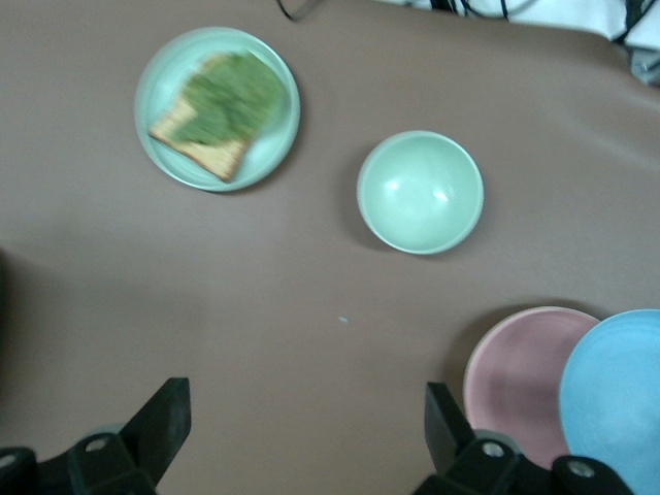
<question>Which direction, left or right, aligns the end effector with the pink plate at x=519, y=360?</question>
<answer>right</answer>
<question>If the end effector travels 100 mm straight along where it's pointed, does it stop short of the pink plate at x=519, y=360? Write 1 for yes and 0 for no.</question>
<answer>1</answer>
